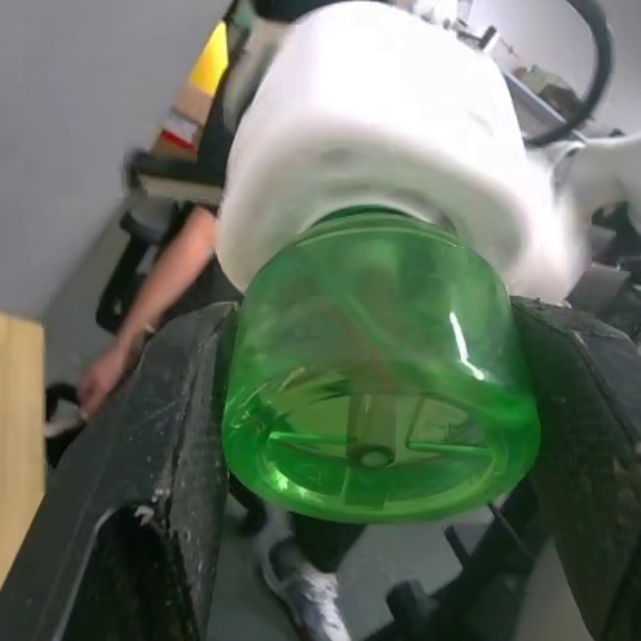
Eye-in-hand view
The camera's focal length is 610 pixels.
To fit around the green liquid bottle at (372,372), the fingers should spread 0.042 m.
